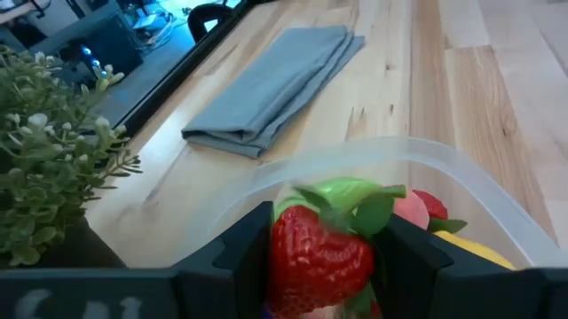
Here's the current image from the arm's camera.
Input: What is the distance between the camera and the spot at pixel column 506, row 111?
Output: That's 23.6cm.
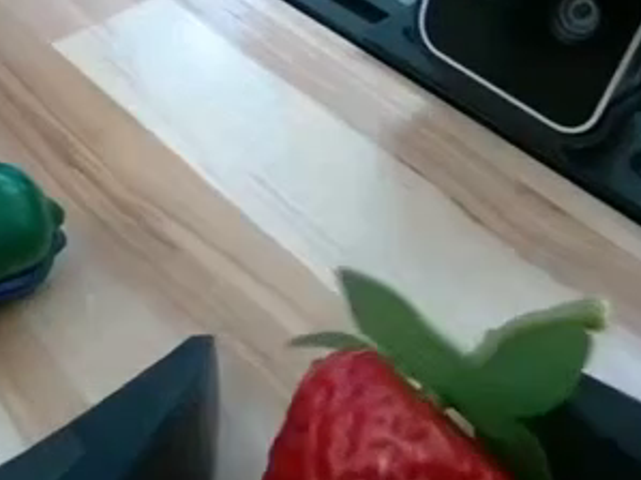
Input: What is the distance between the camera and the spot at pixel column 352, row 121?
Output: That's 15.7cm.
